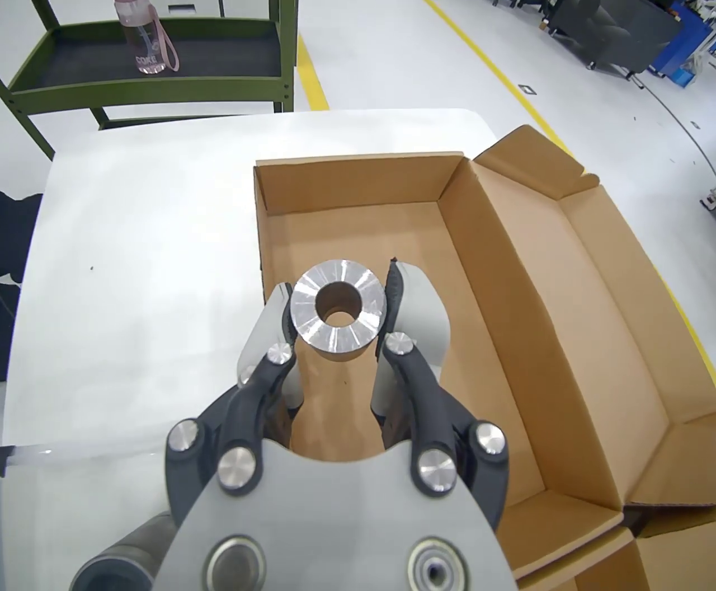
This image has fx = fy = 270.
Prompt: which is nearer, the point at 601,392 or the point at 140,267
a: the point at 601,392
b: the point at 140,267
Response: a

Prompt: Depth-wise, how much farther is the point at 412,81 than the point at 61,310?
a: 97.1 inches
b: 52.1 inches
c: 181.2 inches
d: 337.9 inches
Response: b

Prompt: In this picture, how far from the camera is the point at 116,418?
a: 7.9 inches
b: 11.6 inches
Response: a

